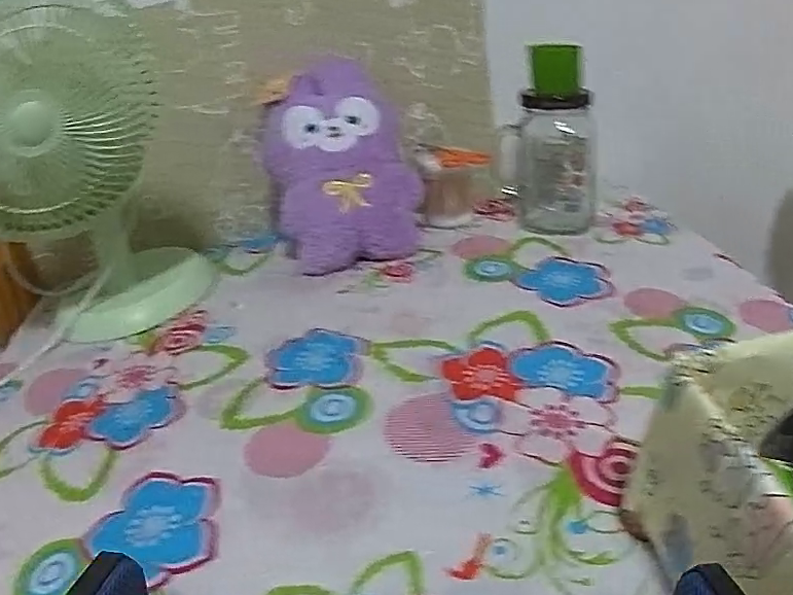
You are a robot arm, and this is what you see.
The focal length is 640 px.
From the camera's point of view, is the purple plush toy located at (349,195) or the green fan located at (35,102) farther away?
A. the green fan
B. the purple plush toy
B
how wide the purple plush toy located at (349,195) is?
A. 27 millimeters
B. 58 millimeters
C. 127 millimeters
C
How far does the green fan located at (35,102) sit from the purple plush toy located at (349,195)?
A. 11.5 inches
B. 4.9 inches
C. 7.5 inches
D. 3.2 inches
A
